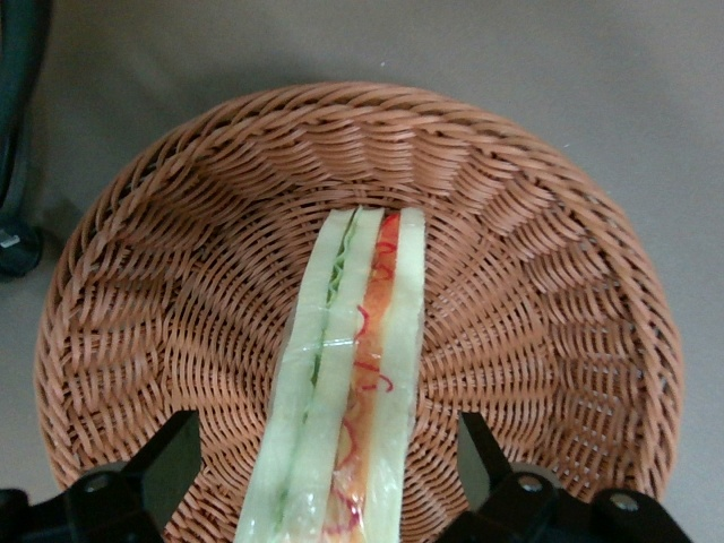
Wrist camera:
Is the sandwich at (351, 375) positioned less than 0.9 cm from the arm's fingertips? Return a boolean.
false
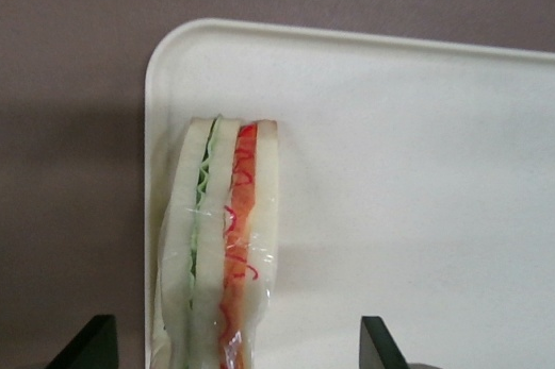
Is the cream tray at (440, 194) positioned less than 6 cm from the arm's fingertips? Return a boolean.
false
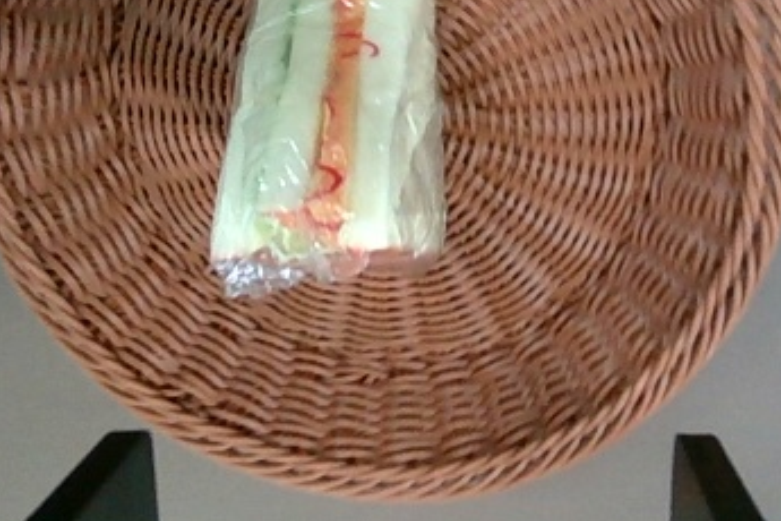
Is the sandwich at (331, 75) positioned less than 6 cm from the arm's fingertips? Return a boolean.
false
